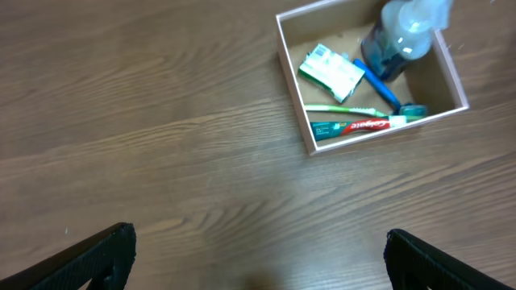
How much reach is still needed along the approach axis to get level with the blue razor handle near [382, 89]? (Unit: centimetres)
~33.5 centimetres
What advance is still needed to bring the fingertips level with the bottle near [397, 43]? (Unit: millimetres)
~284 millimetres
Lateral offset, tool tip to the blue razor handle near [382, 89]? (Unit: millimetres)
right 194 millimetres
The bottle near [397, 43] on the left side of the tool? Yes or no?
no
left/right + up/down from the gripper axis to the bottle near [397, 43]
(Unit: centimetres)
right 17.6 centimetres, up 4.3 centimetres
